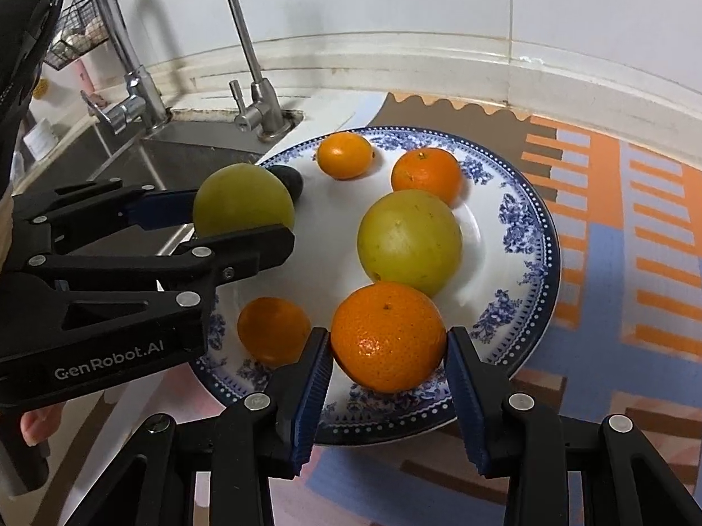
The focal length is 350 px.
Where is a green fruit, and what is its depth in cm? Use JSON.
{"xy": [409, 235], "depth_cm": 14.0}
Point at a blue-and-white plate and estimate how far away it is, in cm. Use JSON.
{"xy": [502, 291], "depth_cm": 15.4}
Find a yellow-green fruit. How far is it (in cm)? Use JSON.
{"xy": [240, 197], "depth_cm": 13.8}
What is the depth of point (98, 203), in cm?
11.2
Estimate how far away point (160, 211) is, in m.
0.14
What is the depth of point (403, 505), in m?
0.10
